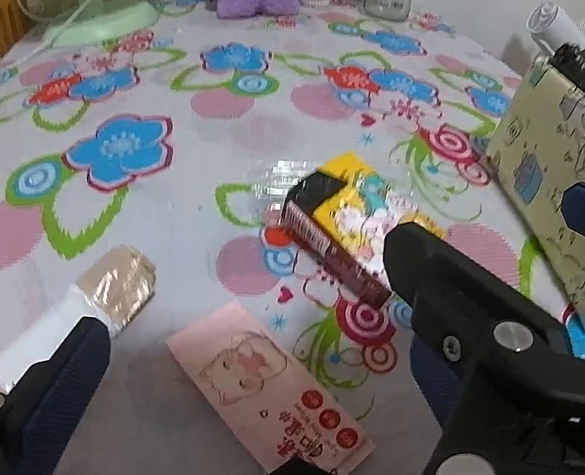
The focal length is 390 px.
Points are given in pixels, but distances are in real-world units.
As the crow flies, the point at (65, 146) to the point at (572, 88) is 351 mm.
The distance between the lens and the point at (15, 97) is 306 mm.
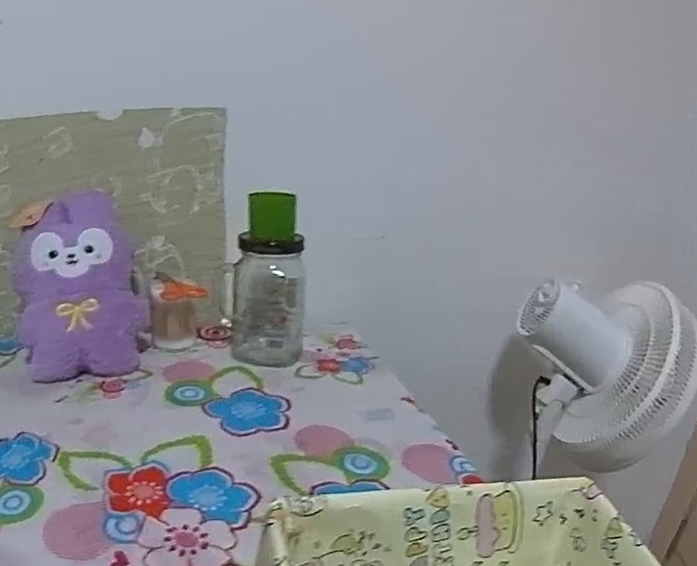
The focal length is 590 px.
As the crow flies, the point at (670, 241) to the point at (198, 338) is 872 mm.
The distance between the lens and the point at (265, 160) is 731 mm.
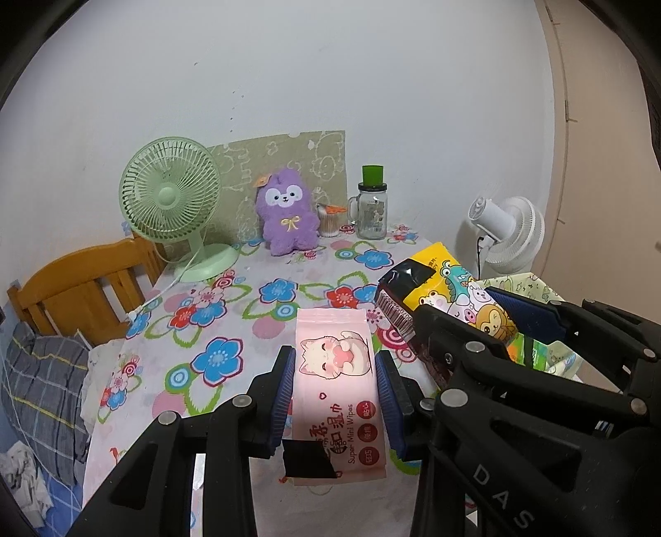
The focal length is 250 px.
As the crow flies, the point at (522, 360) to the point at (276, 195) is 579 mm.
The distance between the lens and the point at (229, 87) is 453 mm.
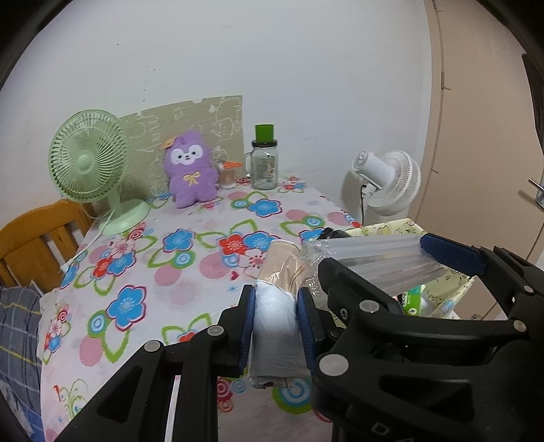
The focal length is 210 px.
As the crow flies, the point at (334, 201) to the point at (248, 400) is 870 mm.
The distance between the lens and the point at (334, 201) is 917 mm.
